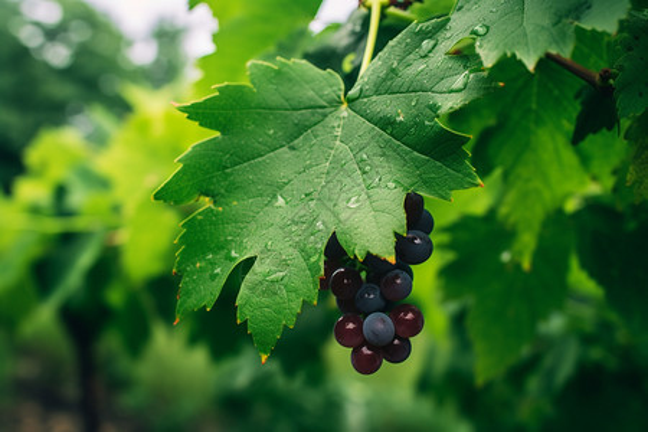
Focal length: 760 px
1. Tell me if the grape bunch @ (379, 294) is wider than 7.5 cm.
nope
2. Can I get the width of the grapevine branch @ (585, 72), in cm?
0.5 cm
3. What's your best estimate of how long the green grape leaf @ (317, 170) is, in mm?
153 mm
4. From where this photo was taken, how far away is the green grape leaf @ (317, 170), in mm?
308 mm
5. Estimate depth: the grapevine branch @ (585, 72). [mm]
328 mm
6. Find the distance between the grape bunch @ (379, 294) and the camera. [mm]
318 mm
